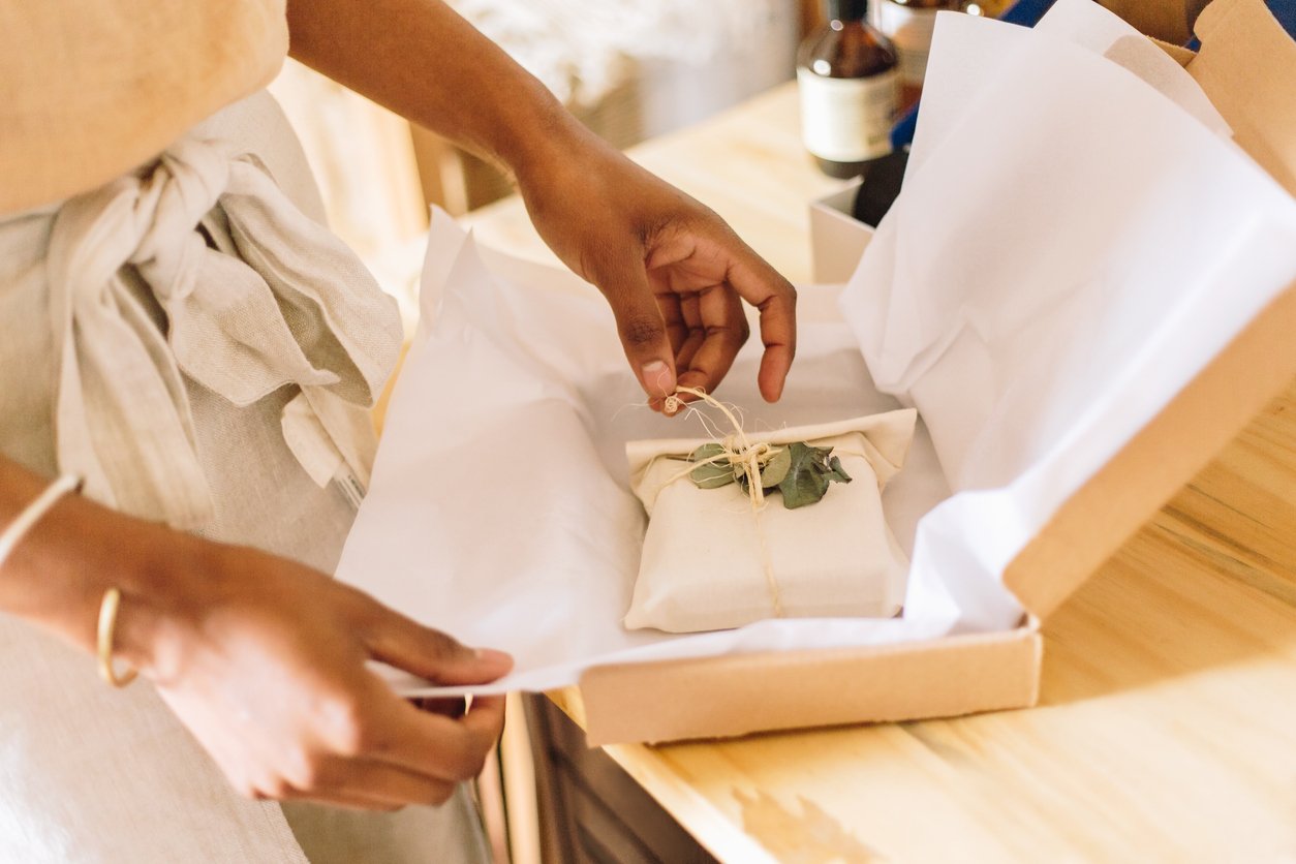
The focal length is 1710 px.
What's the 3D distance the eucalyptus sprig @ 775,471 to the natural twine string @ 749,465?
roughly 1.4cm
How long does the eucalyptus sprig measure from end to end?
roughly 8.6cm
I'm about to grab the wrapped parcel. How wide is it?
roughly 12.6cm
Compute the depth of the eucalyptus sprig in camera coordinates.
roughly 90.3cm
